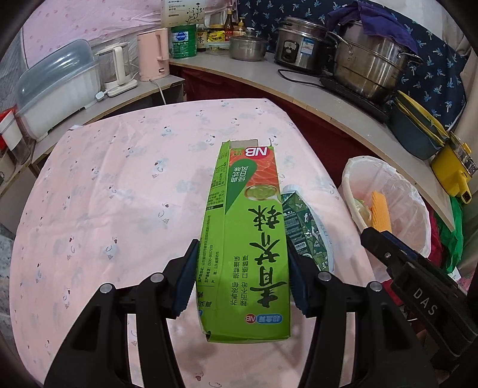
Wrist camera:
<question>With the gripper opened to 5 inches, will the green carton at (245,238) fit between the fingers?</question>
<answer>Yes.</answer>
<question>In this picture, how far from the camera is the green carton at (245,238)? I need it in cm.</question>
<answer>~10.7 centimeters.</answer>
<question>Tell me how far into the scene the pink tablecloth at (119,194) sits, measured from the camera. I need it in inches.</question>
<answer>~9.6 inches.</answer>
